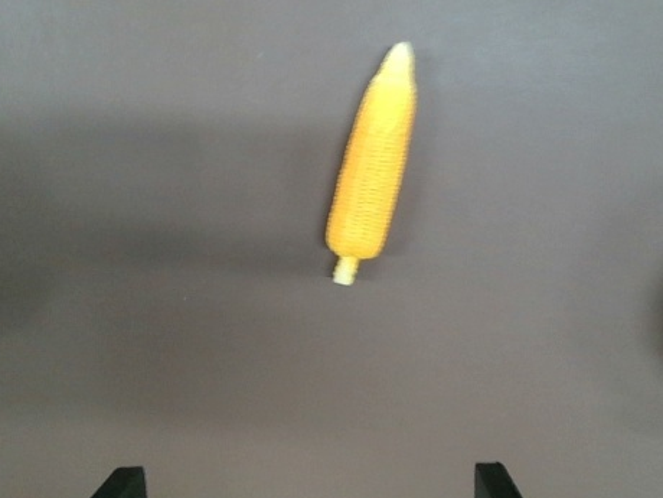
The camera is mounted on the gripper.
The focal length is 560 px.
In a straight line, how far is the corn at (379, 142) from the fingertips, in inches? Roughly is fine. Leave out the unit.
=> 13
